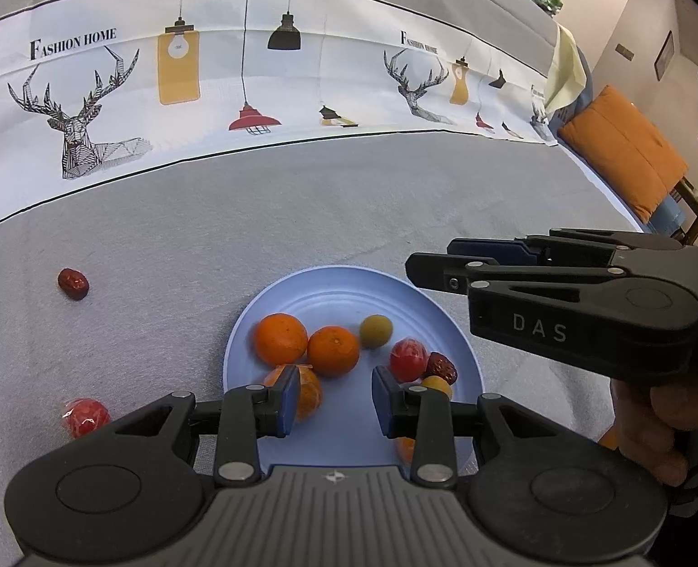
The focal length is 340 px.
Q: What's the z-distance of pixel <140, 257> from the camera in cm? No need to be exact. Spell it out.
A: twenty-six centimetres
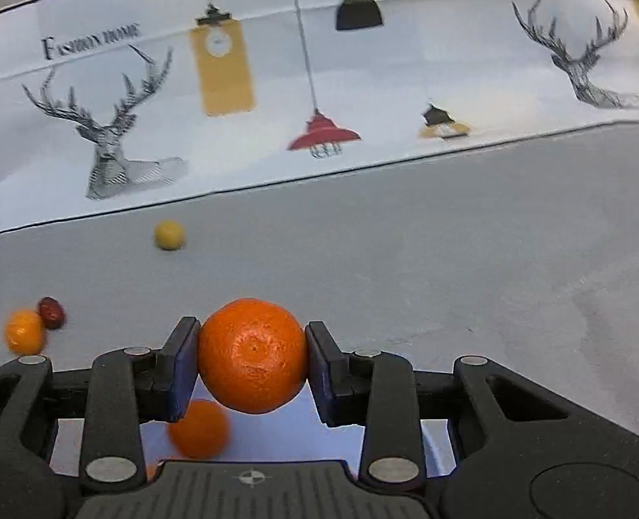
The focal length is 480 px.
Q: What's the z-distance of pixel <530, 182> from the camera in cm? No need to be exact. Spell it out.
A: forty-three centimetres
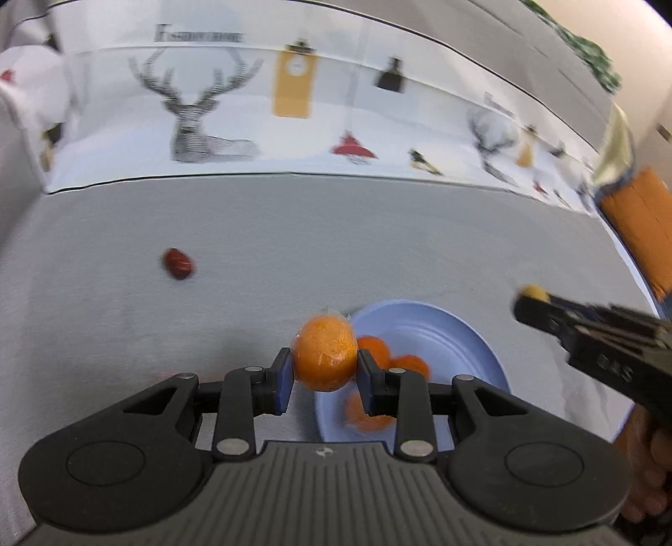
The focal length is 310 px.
Q: What's the z-distance of pixel <483, 35> from the camera in cm? No need to be exact. Spell it out.
A: forty-one centimetres
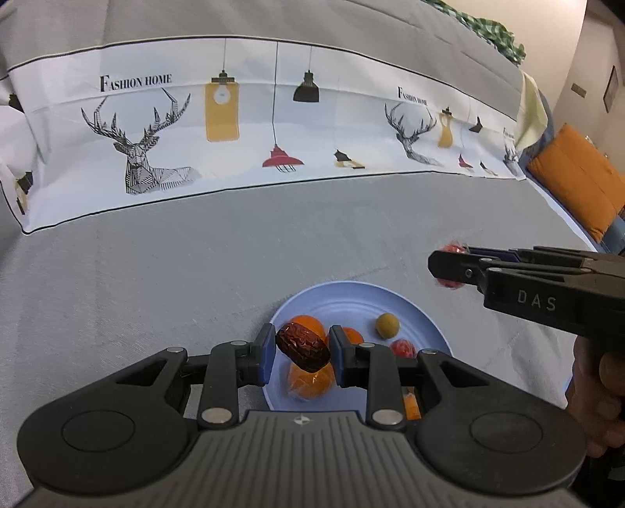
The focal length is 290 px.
Q: What's the z-distance of pixel <163, 347> from the camera in cm? No need to be exact. Spell it out.
A: twenty-four centimetres
